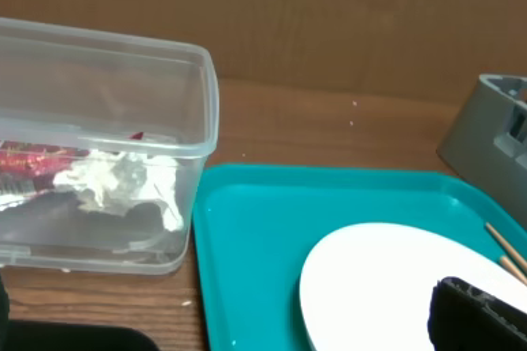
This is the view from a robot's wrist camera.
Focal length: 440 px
State the distance between the gripper fingertips and the teal tray located at (268, 207). Report lengths in inches. Number only.
11.7

Ignoring left-right and up-down, how far ahead of the fingers along the tool axis is the white dish located at (377, 264)? Report lengths in inches. Number only.
7.4

